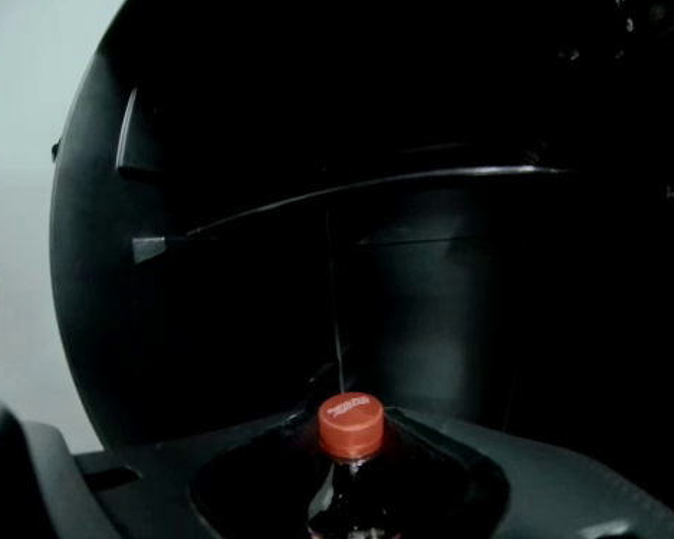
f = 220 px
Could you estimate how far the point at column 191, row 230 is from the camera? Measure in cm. 13.9 cm
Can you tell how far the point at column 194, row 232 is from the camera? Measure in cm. 13.8 cm
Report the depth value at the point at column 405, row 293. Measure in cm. 26.2 cm
